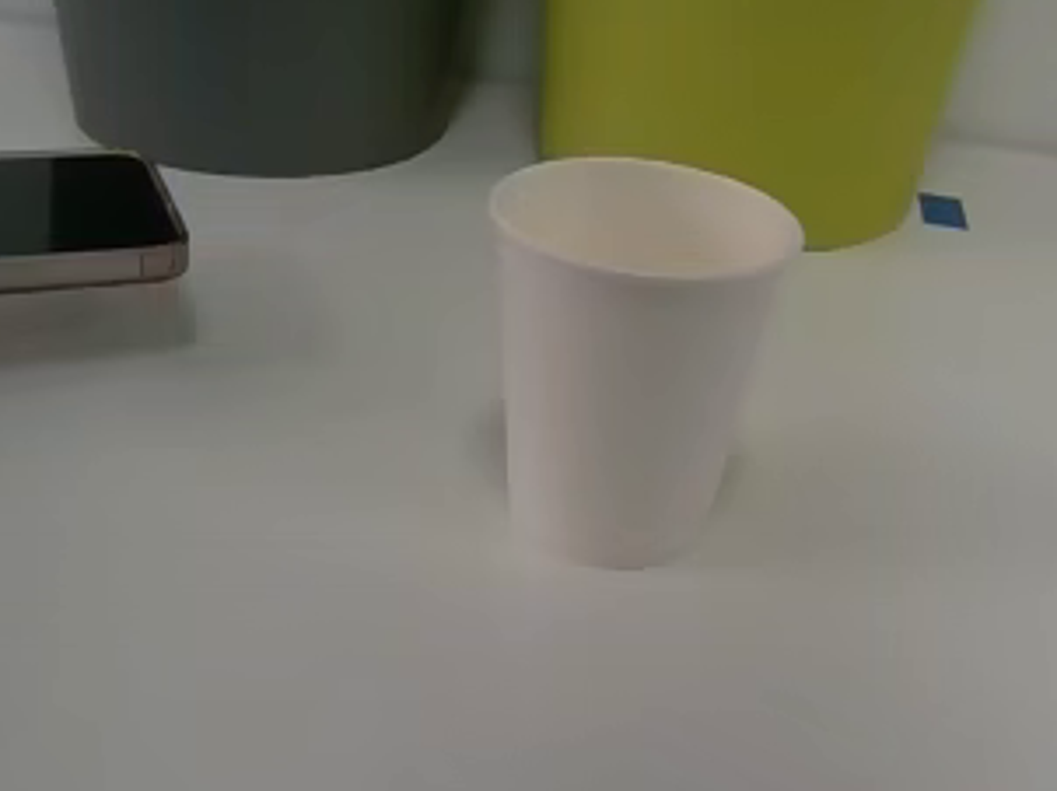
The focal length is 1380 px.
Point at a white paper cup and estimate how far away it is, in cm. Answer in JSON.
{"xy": [631, 334], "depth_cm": 29.2}
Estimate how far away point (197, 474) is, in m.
0.35
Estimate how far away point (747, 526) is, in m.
0.36
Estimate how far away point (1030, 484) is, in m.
0.39
